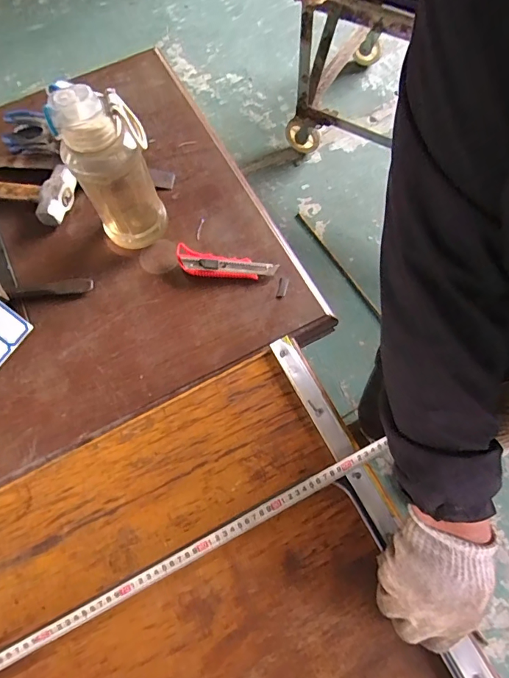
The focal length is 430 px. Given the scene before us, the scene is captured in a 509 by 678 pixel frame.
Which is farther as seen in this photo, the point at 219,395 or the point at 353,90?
the point at 353,90

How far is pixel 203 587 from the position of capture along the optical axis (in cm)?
50.8

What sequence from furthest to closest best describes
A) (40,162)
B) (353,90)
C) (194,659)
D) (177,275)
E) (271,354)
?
1. (353,90)
2. (40,162)
3. (177,275)
4. (271,354)
5. (194,659)

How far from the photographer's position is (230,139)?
5.727 ft

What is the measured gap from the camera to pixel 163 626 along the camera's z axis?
0.498 metres

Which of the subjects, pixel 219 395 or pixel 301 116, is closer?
pixel 219 395

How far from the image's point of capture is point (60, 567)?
524 mm

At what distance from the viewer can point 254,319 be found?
0.636m

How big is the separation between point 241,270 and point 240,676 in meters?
0.507

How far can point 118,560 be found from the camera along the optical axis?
0.523 m

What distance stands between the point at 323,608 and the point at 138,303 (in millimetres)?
471

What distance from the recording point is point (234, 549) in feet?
1.708

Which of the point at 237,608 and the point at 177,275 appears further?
the point at 177,275

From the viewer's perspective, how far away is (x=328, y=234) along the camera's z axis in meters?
1.570

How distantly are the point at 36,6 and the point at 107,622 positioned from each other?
8.656ft

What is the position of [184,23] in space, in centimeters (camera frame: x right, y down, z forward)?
(-33.7, -151.4, 206.3)

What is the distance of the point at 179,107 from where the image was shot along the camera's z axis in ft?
2.622

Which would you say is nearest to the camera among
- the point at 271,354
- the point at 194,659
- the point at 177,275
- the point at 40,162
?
the point at 194,659

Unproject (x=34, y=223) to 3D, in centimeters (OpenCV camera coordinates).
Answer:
(-36.4, -19.1, 71.4)

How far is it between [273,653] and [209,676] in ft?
0.245

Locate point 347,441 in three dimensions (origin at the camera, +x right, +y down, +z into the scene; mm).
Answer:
(119, 132, 553)

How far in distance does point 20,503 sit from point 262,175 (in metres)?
1.454

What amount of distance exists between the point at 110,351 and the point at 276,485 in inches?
11.87
